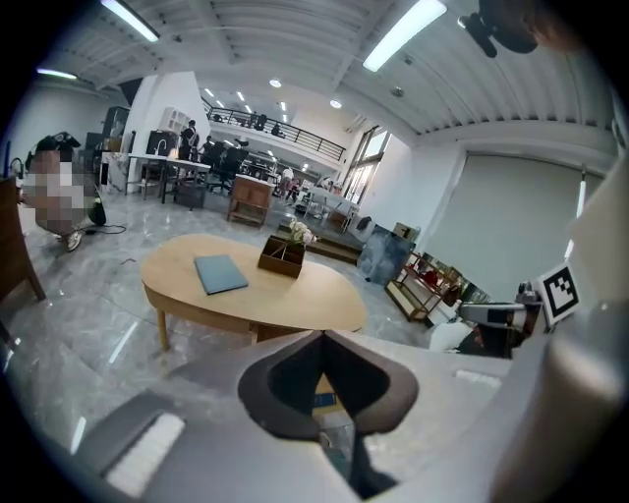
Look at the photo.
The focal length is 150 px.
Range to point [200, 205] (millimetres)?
2184 millimetres or so.
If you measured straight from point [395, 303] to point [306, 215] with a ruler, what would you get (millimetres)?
Somewhere around 2695 millimetres.
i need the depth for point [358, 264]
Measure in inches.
Point [358, 264] sits about 93.9 inches away.
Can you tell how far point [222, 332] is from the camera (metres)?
Roughly 0.690 metres.
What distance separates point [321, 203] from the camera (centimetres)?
Around 336.9 centimetres.
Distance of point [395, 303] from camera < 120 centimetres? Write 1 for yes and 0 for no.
0
